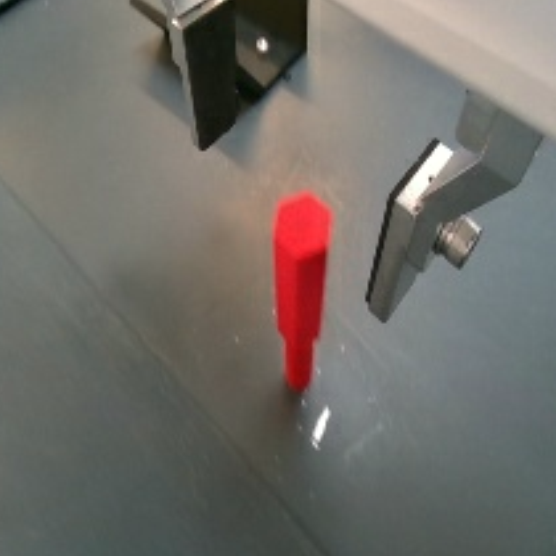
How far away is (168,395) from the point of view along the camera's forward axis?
21.0 centimetres

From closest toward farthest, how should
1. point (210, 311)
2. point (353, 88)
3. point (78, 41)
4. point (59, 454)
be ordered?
point (59, 454) < point (210, 311) < point (353, 88) < point (78, 41)

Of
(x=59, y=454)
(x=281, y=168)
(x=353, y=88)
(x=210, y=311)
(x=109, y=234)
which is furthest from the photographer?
(x=353, y=88)

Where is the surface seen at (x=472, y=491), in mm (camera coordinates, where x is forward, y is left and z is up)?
(203, -96, -79)

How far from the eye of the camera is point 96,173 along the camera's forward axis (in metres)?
0.30

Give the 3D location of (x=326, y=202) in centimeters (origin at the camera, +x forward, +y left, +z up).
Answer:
(28.4, -3.3, 3.9)

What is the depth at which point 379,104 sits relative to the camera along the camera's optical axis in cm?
32.5

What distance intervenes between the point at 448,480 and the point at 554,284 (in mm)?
119

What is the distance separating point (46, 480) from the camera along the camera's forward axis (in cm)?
14.6

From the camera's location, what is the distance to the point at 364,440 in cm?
21.5

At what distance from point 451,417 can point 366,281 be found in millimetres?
75

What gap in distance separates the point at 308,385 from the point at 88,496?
0.387ft

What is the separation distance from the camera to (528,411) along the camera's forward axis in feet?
0.72

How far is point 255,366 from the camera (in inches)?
9.25

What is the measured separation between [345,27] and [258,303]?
225 millimetres

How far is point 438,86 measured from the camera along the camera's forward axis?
332 mm

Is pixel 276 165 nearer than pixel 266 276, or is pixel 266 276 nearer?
pixel 266 276

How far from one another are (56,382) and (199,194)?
142mm

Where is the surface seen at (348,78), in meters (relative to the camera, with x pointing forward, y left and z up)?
(0.339, -0.057, 0.123)

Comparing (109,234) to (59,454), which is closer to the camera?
(59,454)

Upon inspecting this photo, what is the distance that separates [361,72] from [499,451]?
9.34 inches

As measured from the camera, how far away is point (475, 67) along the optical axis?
0.07 m

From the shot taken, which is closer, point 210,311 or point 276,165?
point 210,311
